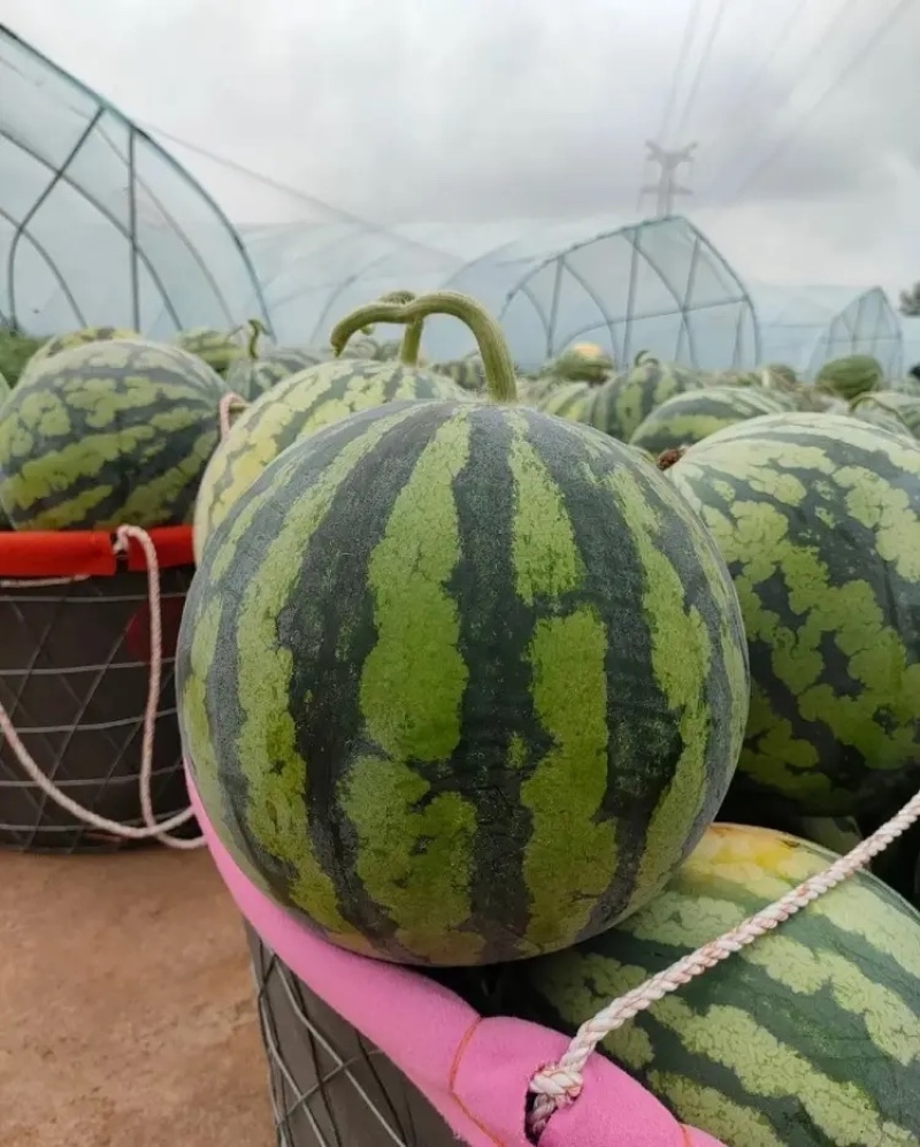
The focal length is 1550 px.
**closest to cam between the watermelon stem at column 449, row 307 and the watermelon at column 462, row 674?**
watermelon

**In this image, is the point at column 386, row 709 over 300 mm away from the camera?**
Yep

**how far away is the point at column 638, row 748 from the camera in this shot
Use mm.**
597

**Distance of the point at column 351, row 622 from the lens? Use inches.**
23.3

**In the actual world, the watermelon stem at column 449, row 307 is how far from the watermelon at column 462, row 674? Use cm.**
21.8

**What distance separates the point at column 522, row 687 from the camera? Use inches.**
23.0

